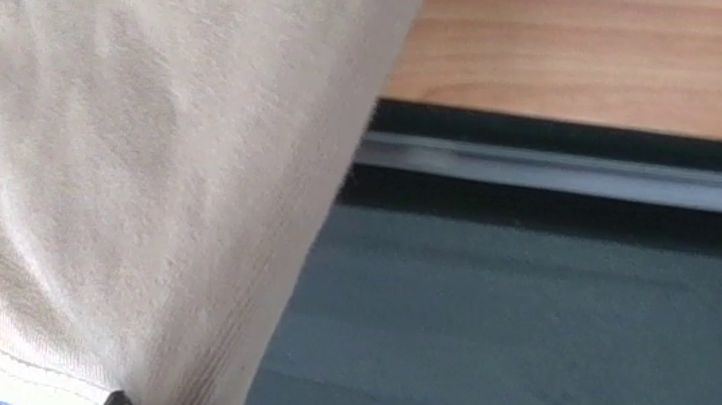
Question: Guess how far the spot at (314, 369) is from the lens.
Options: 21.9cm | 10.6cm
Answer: 21.9cm

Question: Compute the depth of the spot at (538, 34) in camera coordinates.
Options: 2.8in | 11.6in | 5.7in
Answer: 5.7in

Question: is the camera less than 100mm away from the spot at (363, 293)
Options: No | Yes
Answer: No

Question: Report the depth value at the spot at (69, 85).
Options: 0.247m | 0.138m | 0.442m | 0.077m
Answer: 0.138m

